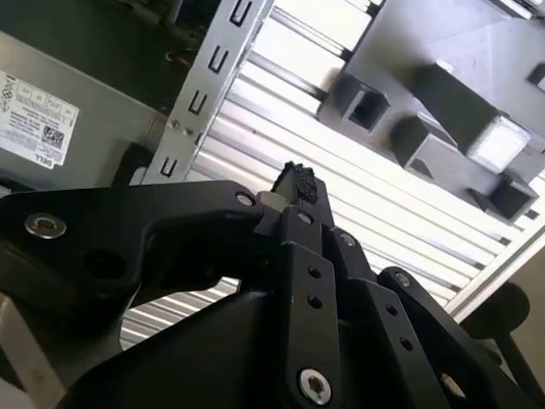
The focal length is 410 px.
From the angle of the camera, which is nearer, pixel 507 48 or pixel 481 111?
pixel 481 111

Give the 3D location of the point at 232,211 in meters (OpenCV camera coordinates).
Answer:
(-0.010, 0.002, 0.104)

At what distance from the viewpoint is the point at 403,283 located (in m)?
0.111

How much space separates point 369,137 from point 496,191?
141 millimetres

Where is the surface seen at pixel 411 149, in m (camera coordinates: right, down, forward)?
(0.117, -0.046, 0.335)

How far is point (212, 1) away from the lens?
18.1 centimetres

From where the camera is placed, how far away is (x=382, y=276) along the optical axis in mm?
112

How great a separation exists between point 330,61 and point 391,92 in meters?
0.059

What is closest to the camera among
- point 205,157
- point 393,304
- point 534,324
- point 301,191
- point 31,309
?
point 31,309

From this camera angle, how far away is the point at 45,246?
68mm

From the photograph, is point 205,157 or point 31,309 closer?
point 31,309

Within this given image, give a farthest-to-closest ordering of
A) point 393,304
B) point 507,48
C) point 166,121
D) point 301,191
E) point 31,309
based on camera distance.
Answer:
1. point 507,48
2. point 166,121
3. point 301,191
4. point 393,304
5. point 31,309

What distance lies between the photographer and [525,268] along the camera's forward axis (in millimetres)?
1474

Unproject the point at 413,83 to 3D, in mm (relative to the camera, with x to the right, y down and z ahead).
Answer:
(120, -103, 336)

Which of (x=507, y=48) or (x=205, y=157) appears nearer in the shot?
(x=507, y=48)

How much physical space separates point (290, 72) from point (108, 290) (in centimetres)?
30.6

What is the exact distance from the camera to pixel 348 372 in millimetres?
78

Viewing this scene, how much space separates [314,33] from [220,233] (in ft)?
0.881

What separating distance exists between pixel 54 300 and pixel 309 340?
0.140ft

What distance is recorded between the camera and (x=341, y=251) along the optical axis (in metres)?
0.113

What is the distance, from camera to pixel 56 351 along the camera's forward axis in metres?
0.065

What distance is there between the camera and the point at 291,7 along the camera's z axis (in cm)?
31.5

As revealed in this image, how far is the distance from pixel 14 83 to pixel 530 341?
6.671 ft
